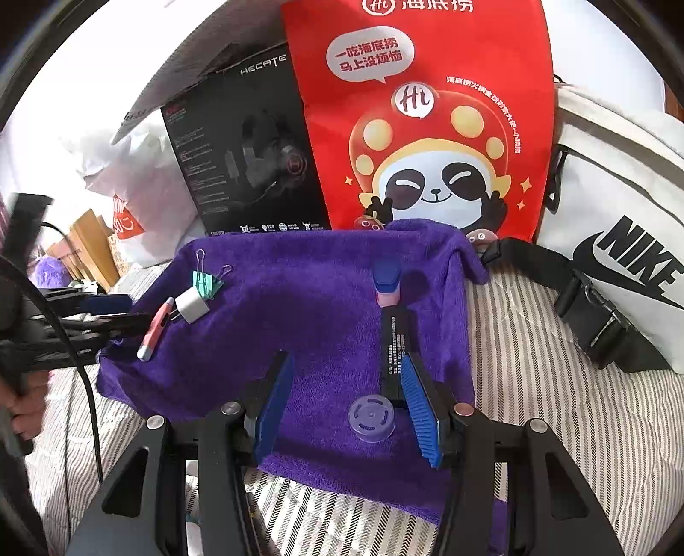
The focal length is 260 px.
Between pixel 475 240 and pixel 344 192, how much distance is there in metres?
0.139

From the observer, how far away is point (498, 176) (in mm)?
191

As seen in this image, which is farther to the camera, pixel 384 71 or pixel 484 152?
pixel 484 152

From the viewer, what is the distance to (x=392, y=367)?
164 mm

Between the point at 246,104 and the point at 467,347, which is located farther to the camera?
the point at 246,104

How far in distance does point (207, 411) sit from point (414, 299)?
192mm

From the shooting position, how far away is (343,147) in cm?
21.7

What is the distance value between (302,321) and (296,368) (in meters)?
0.045

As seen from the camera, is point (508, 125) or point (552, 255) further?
point (552, 255)

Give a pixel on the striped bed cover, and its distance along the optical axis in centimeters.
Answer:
(555, 385), 13.8 centimeters

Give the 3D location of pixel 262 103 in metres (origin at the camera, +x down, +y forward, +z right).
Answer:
(-0.193, 0.211, -0.087)

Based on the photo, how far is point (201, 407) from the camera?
171mm

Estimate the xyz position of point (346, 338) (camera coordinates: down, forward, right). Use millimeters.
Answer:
(37, 200, 0)

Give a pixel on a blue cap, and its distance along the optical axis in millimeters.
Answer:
[387, 273], 197 millimeters

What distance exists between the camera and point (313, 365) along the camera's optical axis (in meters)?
0.187

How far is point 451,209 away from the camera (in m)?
0.226

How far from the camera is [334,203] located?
0.263m

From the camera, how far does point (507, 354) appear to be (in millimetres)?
166

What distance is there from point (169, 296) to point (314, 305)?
19.2 centimetres
